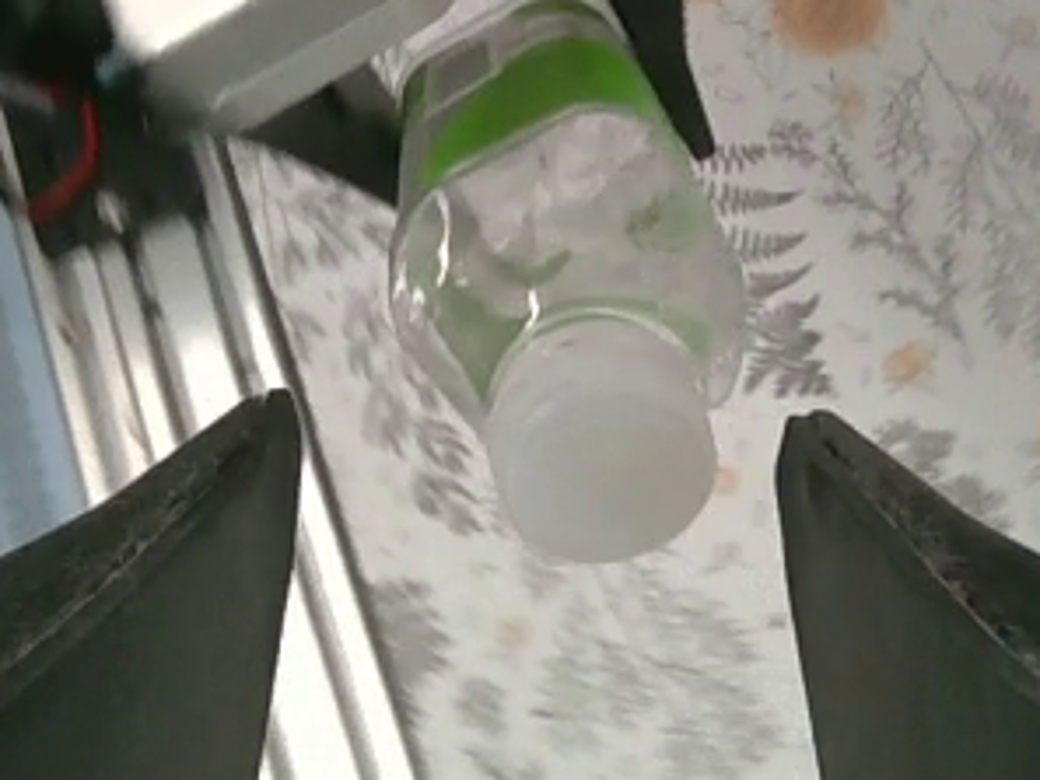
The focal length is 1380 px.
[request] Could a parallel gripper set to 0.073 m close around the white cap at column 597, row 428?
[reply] Yes
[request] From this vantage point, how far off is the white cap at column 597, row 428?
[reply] 0.194 m
